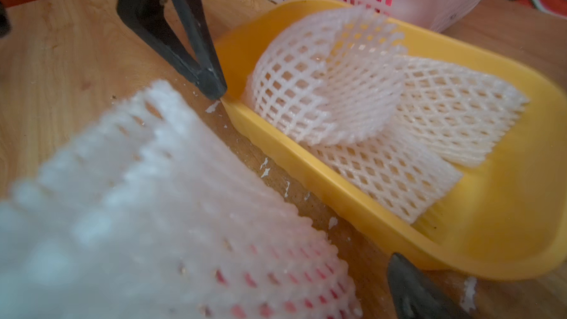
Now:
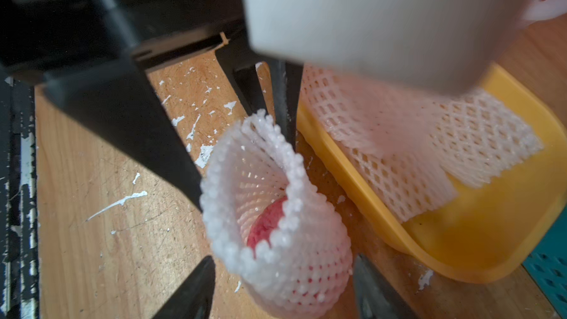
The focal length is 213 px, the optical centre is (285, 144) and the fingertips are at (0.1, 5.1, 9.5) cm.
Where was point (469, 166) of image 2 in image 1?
[460, 139]
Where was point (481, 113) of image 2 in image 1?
[450, 79]
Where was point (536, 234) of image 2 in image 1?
out of view
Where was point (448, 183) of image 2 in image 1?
[445, 164]
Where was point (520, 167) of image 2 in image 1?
[518, 122]
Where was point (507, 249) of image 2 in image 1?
[550, 230]
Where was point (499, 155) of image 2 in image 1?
[488, 117]
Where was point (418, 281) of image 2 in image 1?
[461, 305]
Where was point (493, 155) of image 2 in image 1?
[482, 117]
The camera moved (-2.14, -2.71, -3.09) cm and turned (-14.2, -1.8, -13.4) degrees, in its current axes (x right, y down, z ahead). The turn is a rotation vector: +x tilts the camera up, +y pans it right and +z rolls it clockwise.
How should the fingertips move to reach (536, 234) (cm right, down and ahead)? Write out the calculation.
Same point in image 1: out of view, so can't triangulate
Depth ≈ 13.3 cm
Right of the camera ≈ 15.7 cm
Down from the camera ≈ 5.3 cm
Offset = (right, down, depth) - fingertips = (15.7, 5.3, 13.3) - (0.1, 5.1, 9.5) = (15.6, 0.2, 3.8) cm
Between the fingers? no
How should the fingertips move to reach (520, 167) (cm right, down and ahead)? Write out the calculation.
Same point in image 1: (518, 122)
Lens distortion: small, but non-square pixels can throw off triangulation
Depth ≈ 17.9 cm
Right of the camera ≈ 19.9 cm
Down from the camera ≈ 1.8 cm
Offset = (right, down, depth) - fingertips = (19.9, 1.8, 17.9) - (0.1, 5.1, 9.5) = (19.8, -3.3, 8.4) cm
Between the fingers? no
